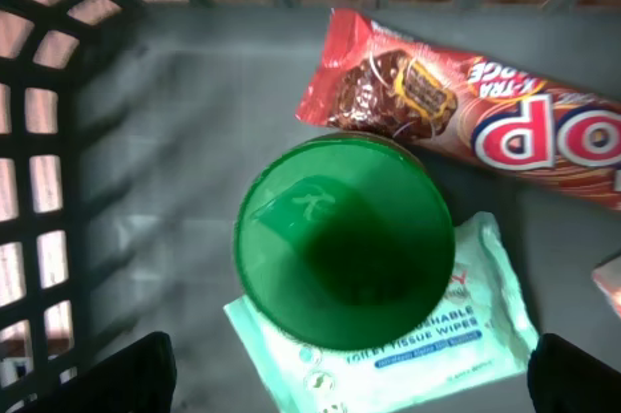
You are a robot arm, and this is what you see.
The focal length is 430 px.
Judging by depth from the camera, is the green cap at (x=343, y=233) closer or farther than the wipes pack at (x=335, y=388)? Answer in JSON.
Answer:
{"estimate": "closer"}
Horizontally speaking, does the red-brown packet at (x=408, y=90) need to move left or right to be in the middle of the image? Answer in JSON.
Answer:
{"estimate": "left"}
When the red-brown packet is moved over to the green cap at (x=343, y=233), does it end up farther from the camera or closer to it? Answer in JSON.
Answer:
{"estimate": "closer"}
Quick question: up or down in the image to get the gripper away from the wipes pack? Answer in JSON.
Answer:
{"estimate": "up"}
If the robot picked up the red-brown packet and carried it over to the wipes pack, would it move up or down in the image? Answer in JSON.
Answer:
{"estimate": "down"}
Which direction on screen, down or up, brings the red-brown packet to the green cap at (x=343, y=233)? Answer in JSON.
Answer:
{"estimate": "down"}
